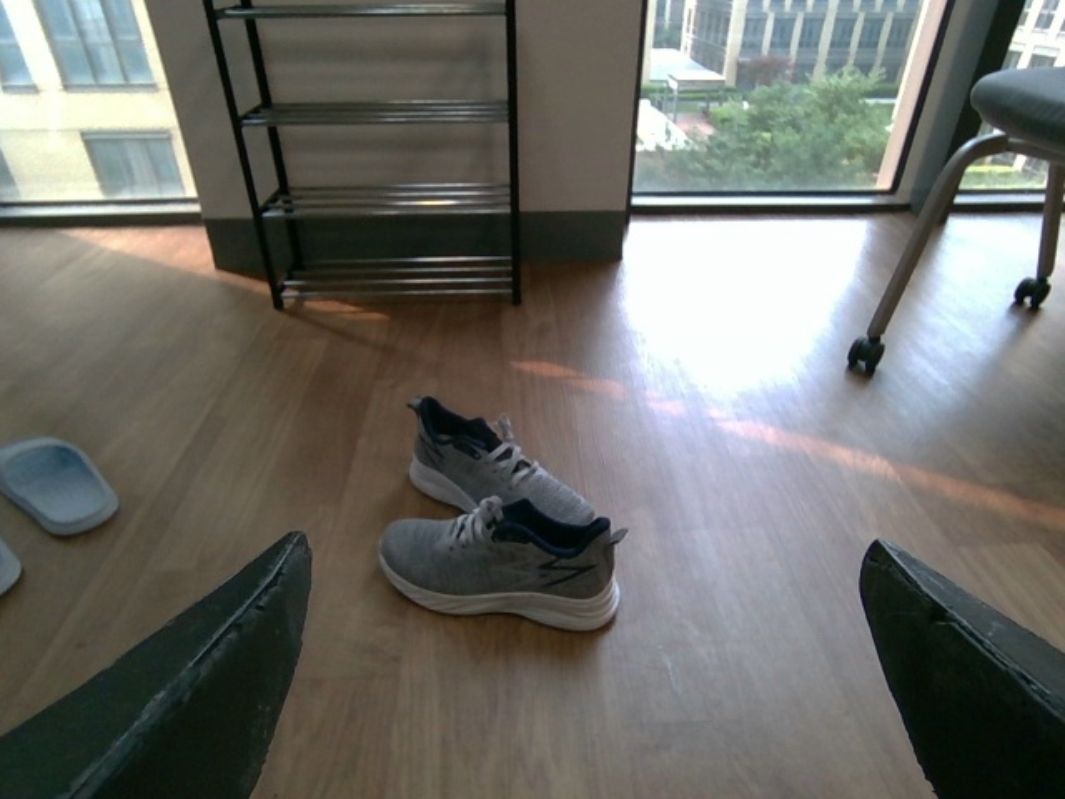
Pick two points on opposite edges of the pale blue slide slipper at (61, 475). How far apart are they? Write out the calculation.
Actual span ≈ 10.6 cm
Edge pixels: (29, 514), (82, 451)
Span in pixels = sqrt((82 - 29)^2 + (514 - 451)^2) = 82 px
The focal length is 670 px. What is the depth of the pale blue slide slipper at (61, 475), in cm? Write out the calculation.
Distance from the camera = focal length * actual span / span in pixels = 670 * 10.6 / 82 = 86.6 cm
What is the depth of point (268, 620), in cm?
8.3
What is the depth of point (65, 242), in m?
1.63
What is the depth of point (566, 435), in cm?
95.7
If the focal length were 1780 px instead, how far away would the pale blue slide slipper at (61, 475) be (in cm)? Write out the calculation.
Distance from the camera = focal length * actual span / span in pixels = 1780 * 10.6 / 82 = 230.1 cm
